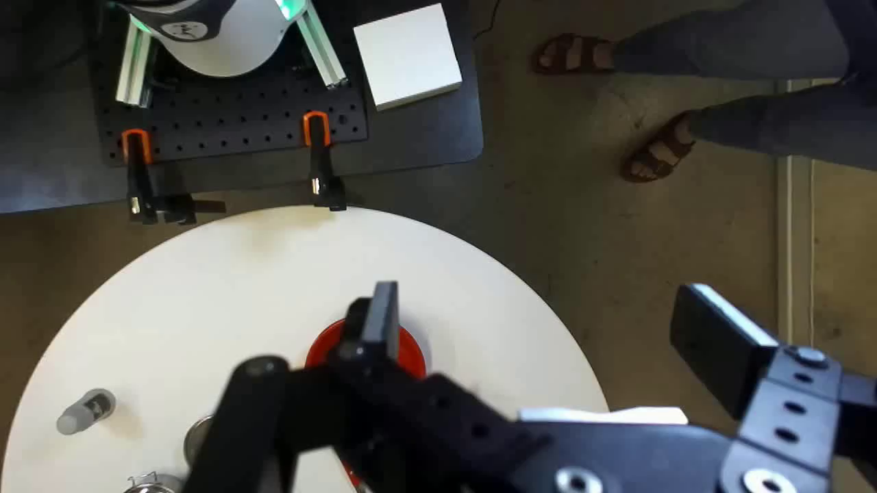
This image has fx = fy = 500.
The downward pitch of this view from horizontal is 87 deg.
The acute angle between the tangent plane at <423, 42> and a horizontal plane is 2 deg.
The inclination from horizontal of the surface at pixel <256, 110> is 3 deg.
